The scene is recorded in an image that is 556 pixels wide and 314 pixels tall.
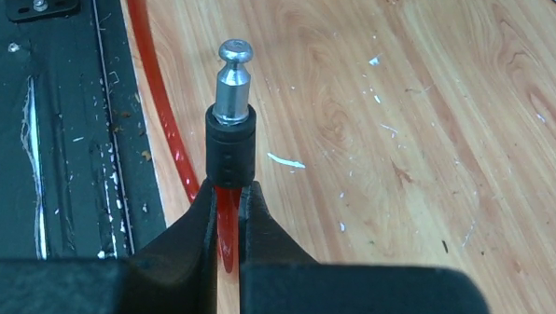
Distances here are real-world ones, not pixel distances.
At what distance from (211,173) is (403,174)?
0.259 metres

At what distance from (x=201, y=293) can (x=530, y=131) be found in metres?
0.401

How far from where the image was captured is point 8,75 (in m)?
0.351

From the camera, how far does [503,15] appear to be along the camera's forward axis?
425 mm

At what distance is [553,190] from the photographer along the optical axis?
1.182 ft

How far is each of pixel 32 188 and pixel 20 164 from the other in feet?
0.083

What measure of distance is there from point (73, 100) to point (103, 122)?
0.038 metres

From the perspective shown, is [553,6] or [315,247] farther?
[553,6]

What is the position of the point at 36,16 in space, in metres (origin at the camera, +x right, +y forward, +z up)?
(-0.237, 0.371, 0.138)

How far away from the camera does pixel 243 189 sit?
13.0 cm

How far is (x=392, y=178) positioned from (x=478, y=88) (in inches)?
5.16

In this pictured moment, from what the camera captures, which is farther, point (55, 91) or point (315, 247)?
point (55, 91)

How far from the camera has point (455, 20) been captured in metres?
0.418

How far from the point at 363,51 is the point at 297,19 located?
74mm

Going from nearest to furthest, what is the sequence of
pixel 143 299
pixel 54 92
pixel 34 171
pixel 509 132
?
pixel 143 299, pixel 34 171, pixel 54 92, pixel 509 132

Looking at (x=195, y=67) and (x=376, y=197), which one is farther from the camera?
(x=195, y=67)

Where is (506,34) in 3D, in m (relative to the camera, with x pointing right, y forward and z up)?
(0.231, 0.416, 0.125)

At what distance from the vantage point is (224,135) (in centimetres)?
12.0

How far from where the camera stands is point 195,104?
1.183 feet

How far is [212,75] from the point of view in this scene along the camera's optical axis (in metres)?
0.372

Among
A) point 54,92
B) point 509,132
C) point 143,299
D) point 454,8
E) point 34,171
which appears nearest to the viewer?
point 143,299

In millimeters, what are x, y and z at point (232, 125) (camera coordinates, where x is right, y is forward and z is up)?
(-14, 120, 10)

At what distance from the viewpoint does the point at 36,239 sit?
11.95 inches
